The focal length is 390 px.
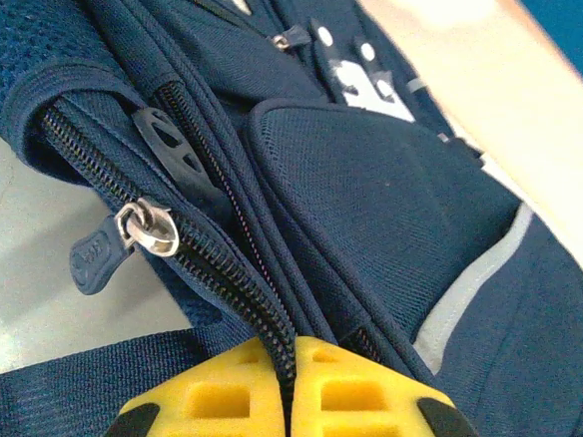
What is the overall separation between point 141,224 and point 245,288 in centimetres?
2.3

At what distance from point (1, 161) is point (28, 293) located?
62mm

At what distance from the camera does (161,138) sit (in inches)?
3.75

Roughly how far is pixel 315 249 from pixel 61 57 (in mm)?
81

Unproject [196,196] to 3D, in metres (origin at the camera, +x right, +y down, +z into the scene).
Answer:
(-0.023, -0.005, 0.093)

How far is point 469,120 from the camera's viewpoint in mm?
492

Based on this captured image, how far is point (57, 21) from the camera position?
0.318ft

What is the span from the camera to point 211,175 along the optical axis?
0.344ft

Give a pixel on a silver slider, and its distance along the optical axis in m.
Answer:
(150, 228), 0.074 m

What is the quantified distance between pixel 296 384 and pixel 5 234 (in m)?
0.15

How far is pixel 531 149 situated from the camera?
0.50m

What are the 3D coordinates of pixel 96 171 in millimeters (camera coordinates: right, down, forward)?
(-40, -10, 79)

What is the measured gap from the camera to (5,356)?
0.14 metres

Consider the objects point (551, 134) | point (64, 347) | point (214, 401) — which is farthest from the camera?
point (551, 134)

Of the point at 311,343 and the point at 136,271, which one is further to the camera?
the point at 136,271

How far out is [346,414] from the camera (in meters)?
0.06

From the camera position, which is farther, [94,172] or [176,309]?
[176,309]

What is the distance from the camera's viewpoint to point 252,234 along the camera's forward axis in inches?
3.99
